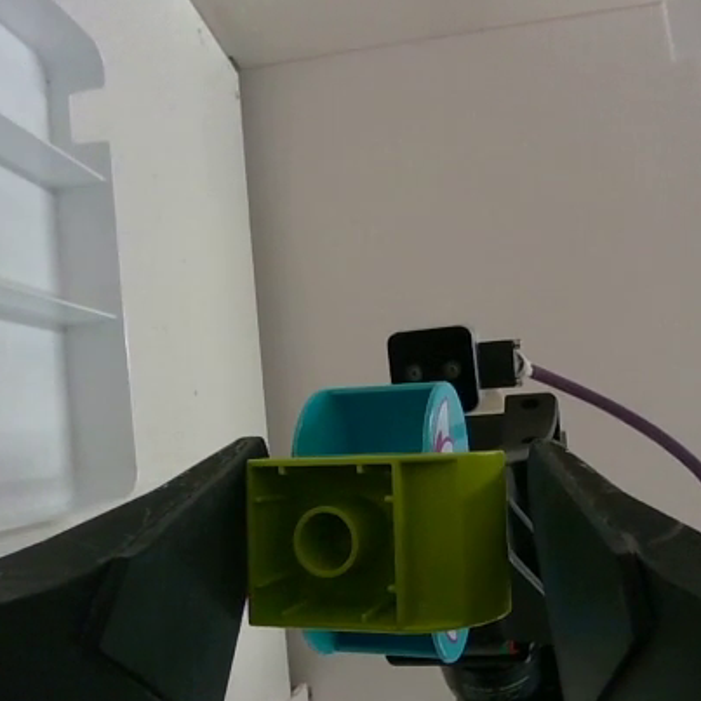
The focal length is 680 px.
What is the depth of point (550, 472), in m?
0.130
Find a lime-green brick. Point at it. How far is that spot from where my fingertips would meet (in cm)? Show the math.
Where the fingertips would meet: pixel (406, 452), depth ≈ 14.9 cm
Lime-green brick: pixel (369, 543), depth ≈ 12.6 cm
Forward = object depth - fingertip depth = 12.6 - 14.9 = -2.3 cm
Right of the fingertips ≈ -0.6 cm
Down from the fingertips ≈ 1.4 cm
Distance = sqrt(forward^2 + right^2 + down^2) = sqrt((-2.3)^2 + (-0.6)^2 + 1.4^2) = 2.8 cm
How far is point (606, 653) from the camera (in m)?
0.093
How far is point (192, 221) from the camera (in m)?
0.589
